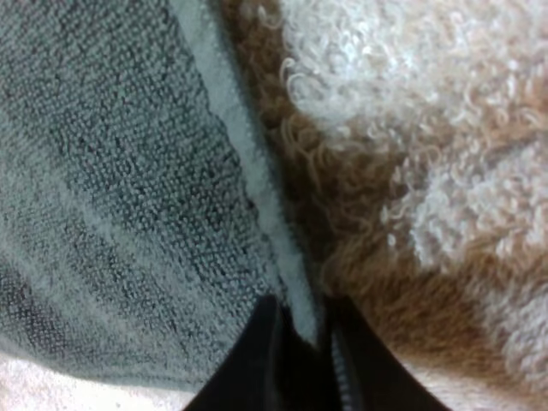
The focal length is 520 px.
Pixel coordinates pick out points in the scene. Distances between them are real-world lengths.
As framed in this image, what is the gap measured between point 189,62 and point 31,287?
0.132 m

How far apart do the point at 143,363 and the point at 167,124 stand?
0.099 meters

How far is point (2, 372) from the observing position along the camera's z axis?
0.269 metres

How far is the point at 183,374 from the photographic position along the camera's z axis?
170 millimetres

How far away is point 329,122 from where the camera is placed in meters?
0.100

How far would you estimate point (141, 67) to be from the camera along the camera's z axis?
11.5cm

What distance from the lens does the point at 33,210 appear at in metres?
0.169

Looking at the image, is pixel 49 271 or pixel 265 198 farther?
pixel 49 271

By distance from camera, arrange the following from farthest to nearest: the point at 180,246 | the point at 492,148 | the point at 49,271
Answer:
the point at 49,271 → the point at 180,246 → the point at 492,148

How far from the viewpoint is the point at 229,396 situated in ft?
0.245

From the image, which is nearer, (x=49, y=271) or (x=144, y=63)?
(x=144, y=63)

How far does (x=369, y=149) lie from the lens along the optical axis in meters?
0.098

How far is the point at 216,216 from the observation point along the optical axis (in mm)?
125

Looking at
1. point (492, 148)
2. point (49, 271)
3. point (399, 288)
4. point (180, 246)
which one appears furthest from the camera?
point (49, 271)

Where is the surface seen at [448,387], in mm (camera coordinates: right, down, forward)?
(36, 37, 112)

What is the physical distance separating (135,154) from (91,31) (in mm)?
29

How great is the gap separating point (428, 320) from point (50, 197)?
0.377 ft

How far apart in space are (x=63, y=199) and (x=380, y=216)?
98mm

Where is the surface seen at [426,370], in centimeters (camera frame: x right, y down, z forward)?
(3.1, 3.4, 11.3)

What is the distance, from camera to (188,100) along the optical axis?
11.3 cm

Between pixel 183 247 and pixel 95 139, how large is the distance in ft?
0.117

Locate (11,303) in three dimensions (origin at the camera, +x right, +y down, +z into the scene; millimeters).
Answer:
(-109, 37, 214)

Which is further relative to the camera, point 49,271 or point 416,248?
point 49,271
